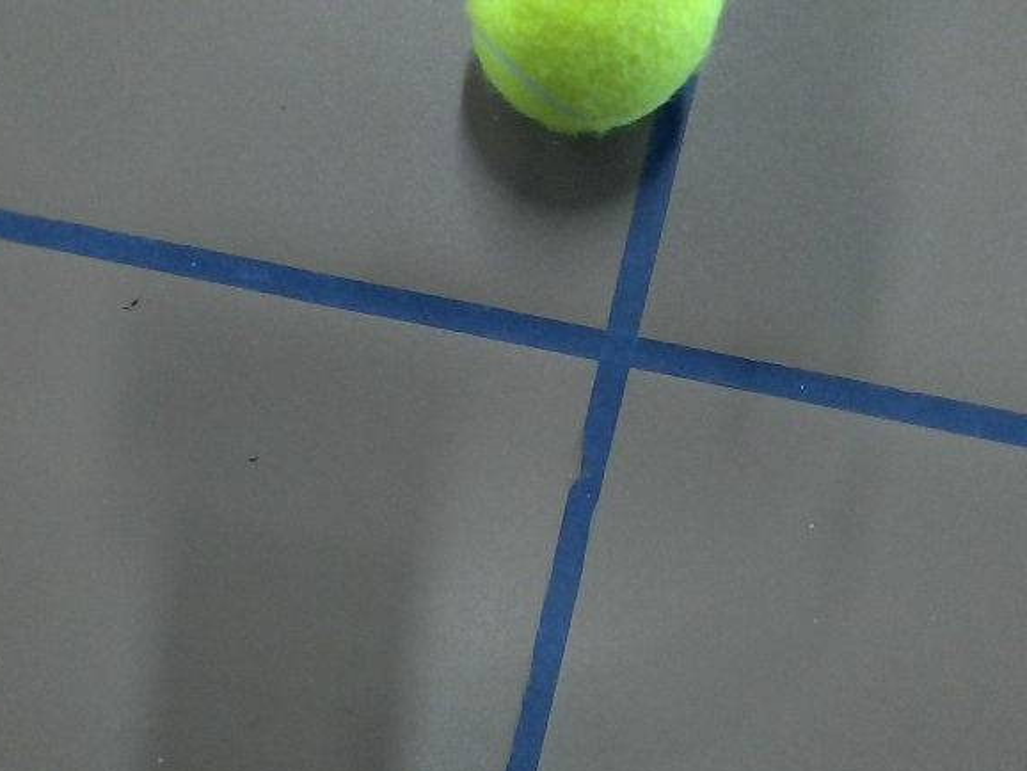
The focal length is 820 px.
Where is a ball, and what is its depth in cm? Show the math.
Position in the image: (583, 66)
Edges: (482, 66), (697, 66)
Size in the image = 697 - 482 = 215 px
True size: about 5.7 cm
Distance = focal length * true size / size in the image = 820 * 5.7 / 215 = 21.7 cm
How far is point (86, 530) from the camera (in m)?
0.282
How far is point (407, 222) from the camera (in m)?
0.264
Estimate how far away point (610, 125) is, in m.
0.224
